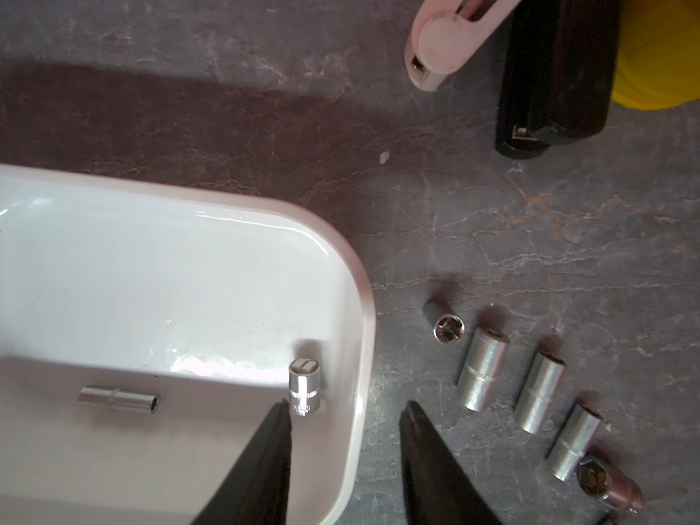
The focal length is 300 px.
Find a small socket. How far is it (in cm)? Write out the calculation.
Pixel: (306, 397)
Opposite edges: (304, 358), (305, 415)
Size in pixels = sqrt((305 - 304)^2 + (415 - 358)^2) = 57 px
Physical size: about 3.5 cm
Depth = focal length * physical size / size in pixels = 300 * 3.5 / 57 = 18.4 cm
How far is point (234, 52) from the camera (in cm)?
17.3
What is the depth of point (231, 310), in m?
0.194
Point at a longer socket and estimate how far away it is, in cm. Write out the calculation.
Pixel: (567, 452)
Opposite edges: (554, 475), (590, 411)
Size in pixels = sqrt((590 - 554)^2 + (475 - 411)^2) = 73 px
Physical size: about 4.9 cm
Depth = focal length * physical size / size in pixels = 300 * 4.9 / 73 = 20.1 cm
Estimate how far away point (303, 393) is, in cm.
19.2
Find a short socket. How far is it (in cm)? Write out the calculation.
Pixel: (489, 345)
Opposite edges: (468, 408), (493, 330)
Size in pixels = sqrt((493 - 468)^2 + (408 - 330)^2) = 82 px
Physical size: about 4.8 cm
Depth = focal length * physical size / size in pixels = 300 * 4.8 / 82 = 17.6 cm
